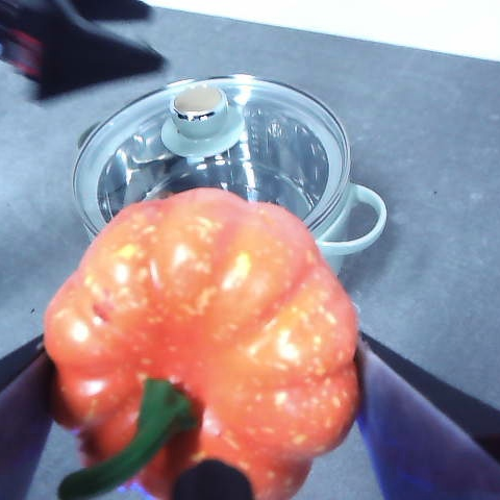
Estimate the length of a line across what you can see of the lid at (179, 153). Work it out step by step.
True size: about 24.8 cm
Opposite edges: (78, 156), (348, 150)
Size in pixels = sqrt((348 - 78)^2 + (156 - 150)^2) = 270 px
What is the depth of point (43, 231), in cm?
57.2
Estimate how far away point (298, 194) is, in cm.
48.5
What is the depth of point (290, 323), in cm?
9.2
